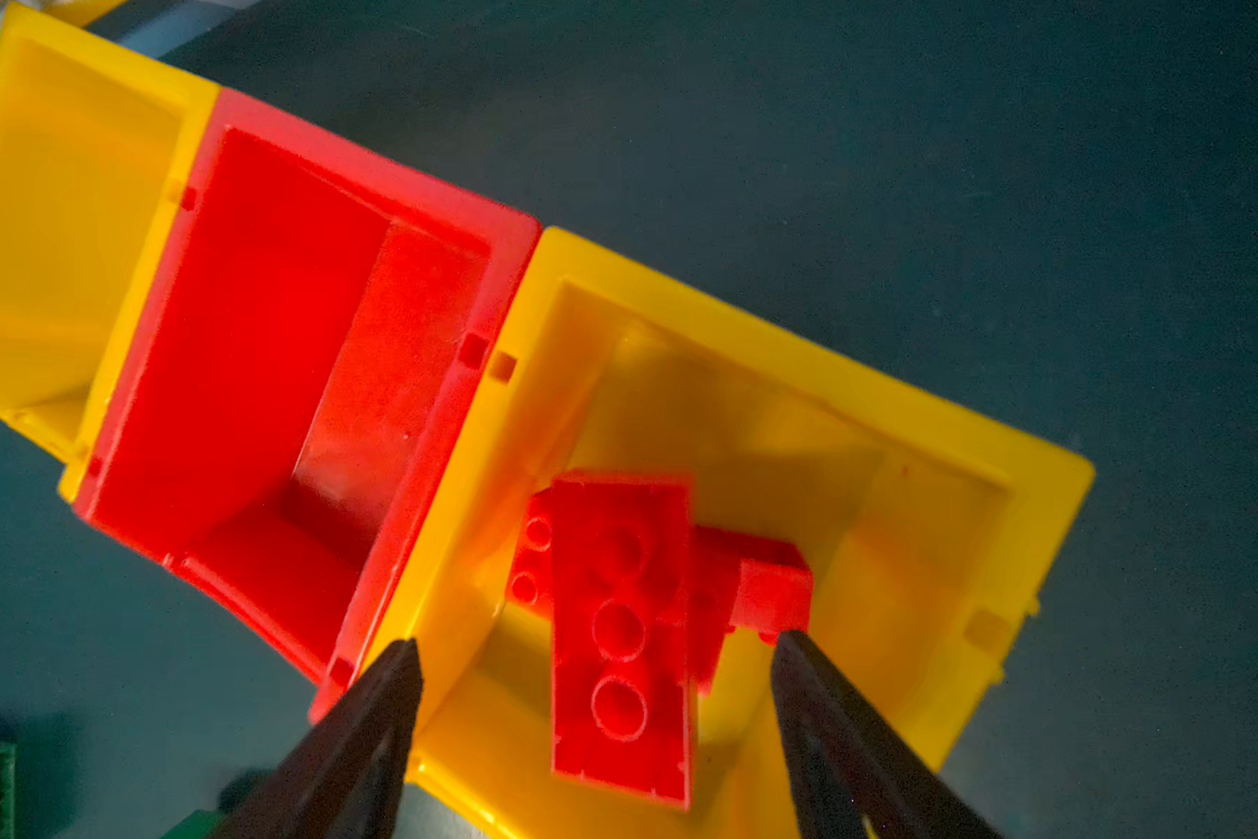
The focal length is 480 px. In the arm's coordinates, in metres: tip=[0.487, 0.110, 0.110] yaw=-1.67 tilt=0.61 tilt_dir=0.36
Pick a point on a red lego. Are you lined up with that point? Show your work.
Red lego: pixel (620, 519)
Where the gripper would land if lowered straight down: (591, 634)
Gap right in the image ≈ 0.007 m
Gap up in the image ≈ 0.026 m
Image right, in the arm's axes = (cos(yaw), sin(yaw)) = (cos(-1.67), sin(-1.67)) = (-0.099, -0.995)
Image up, in the arm's axes = (-sin(yaw), cos(yaw)) = (0.995, -0.099)
Move = gap right · image right + gap up · image up = 0.007 · (-0.099, -0.995) + 0.026 · (0.995, -0.099) = (0.025, -0.010) m
Goal = tip + move = (0.487, 0.110) + (0.025, -0.010) = (0.512, 0.100) m
Length of the move = √(0.025² + (-0.010)²) = 0.027 m
Lined up (within 0.02 m)? 0.027 ≥ 0.02, so no
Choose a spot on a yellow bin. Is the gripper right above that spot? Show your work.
Yellow bin: pixel (89, 119)
Where the gripper would land if lowered straight down: (591, 634)
Gap right in the image ≈ -0.222 m
Gap up in the image ≈ 0.167 m
Image right, in the arm's axes = (cos(yaw), sin(yaw)) = (cos(-1.67), sin(-1.67)) = (-0.099, -0.995)
Image up, in the arm's axes = (-sin(yaw), cos(yaw)) = (0.995, -0.099)
Move = gap right · image right + gap up · image up = -0.222 · (-0.099, -0.995) + 0.167 · (0.995, -0.099) = (0.188, 0.204) m
Goal = tip + move = (0.487, 0.110) + (0.188, 0.204) = (0.675, 0.314) m
Length of the move = √(0.188² + 0.204²) = 0.277 m
Lined up (within 0.02 m)? 0.277 ≥ 0.02, so no
